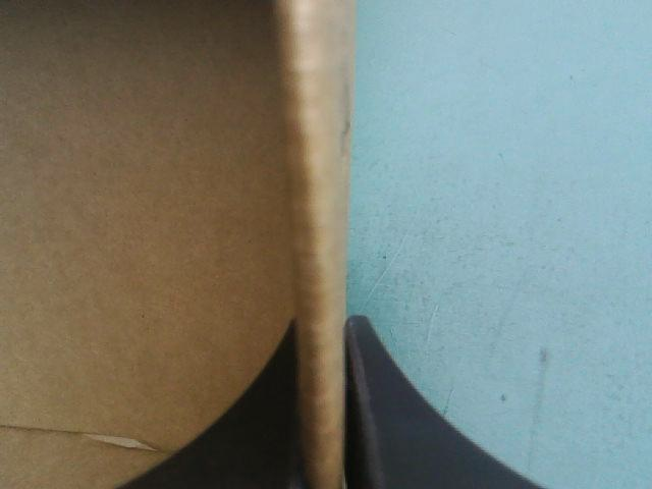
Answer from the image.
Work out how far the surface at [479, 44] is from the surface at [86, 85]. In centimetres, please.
33.6
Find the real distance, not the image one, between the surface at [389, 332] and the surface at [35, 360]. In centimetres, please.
21.3
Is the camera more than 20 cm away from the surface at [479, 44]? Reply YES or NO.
YES.
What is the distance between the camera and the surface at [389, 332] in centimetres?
33.9
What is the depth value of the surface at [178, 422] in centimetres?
19.3
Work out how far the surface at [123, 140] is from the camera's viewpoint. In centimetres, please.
16.6
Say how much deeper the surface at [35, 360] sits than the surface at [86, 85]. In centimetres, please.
2.8
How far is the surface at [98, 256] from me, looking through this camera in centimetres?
17.7
